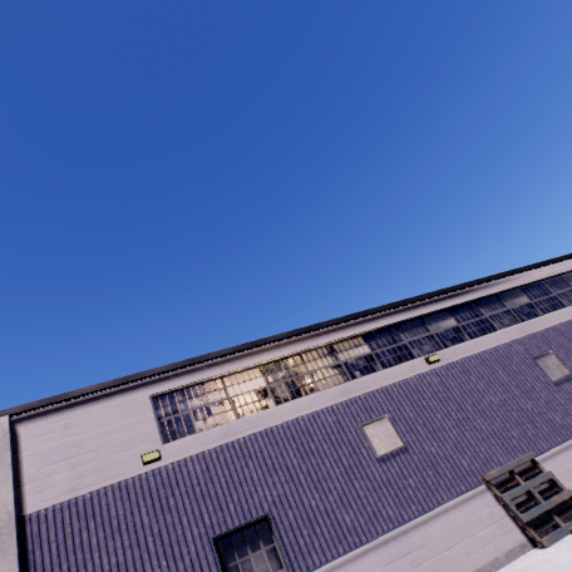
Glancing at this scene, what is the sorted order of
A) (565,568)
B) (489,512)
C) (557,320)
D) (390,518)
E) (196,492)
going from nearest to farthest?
(565,568), (196,492), (390,518), (489,512), (557,320)

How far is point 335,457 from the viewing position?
36.0ft

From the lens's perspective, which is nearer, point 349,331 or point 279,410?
point 279,410

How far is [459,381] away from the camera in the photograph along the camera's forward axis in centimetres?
1351

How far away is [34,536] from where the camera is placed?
8.31 meters

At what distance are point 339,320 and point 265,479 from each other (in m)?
5.86

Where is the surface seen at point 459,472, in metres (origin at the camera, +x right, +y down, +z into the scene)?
(4.86, 5.34, 11.49)

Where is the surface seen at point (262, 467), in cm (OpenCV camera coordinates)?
(-64, 487, 1039)

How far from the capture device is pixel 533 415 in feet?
43.5

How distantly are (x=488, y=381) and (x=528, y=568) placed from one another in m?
5.75

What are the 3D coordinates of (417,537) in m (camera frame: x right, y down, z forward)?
(3.29, 6.43, 10.12)

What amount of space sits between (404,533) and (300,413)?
3.93 meters

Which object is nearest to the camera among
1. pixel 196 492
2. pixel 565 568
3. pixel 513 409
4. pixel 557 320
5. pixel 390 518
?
pixel 565 568

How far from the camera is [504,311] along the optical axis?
16.3 meters

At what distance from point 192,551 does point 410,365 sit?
28.1 ft

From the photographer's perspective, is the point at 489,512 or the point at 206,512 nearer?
the point at 206,512

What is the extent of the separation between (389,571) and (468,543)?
2.33 meters

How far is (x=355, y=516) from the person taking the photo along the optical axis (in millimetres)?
10117

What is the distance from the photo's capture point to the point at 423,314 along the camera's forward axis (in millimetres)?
15182

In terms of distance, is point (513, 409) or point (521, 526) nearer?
point (521, 526)

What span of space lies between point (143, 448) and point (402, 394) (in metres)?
7.86

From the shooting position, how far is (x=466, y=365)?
13997 mm

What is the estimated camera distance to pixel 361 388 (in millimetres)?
12575
